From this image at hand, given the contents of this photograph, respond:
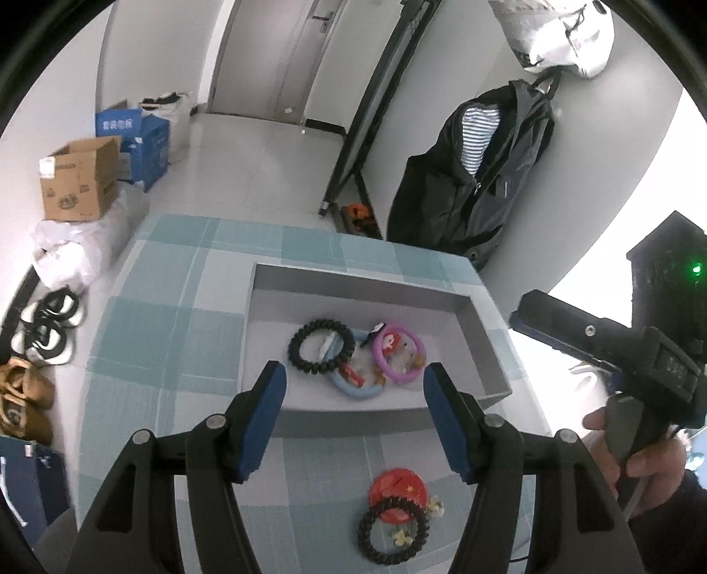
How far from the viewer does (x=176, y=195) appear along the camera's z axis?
2.915 feet

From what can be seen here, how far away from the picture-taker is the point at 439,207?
1.451 feet

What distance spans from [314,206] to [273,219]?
0.227 m

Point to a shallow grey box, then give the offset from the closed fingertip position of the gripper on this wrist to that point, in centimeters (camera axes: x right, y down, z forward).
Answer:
(265,283), offset (-6.0, -4.7, 5.1)

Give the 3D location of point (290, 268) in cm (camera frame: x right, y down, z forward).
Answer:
(-4.1, -2.2, 17.6)

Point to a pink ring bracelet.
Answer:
(399,358)

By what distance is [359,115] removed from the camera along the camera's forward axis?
0.777 m

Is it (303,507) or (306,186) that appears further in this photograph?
(306,186)

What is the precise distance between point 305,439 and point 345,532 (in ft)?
0.236

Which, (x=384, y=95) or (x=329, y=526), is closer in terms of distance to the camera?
(x=329, y=526)

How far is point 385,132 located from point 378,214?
448 mm

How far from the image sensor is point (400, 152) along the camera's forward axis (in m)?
1.003

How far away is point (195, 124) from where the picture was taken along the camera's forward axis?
142.8cm

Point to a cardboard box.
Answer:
(80, 186)

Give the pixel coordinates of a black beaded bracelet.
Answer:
[321,347]

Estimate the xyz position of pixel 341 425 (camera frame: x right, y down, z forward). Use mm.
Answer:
(-7, 72, 145)

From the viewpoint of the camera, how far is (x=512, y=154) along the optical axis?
34.6 centimetres

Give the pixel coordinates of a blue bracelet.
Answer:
[354, 391]

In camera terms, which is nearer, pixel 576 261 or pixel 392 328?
pixel 392 328

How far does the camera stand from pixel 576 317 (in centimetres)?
9.4

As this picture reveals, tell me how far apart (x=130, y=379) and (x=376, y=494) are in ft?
0.613

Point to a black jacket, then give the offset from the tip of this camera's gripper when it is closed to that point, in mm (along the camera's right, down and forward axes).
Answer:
(477, 177), offset (211, -245, 262)

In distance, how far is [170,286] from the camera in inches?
7.77
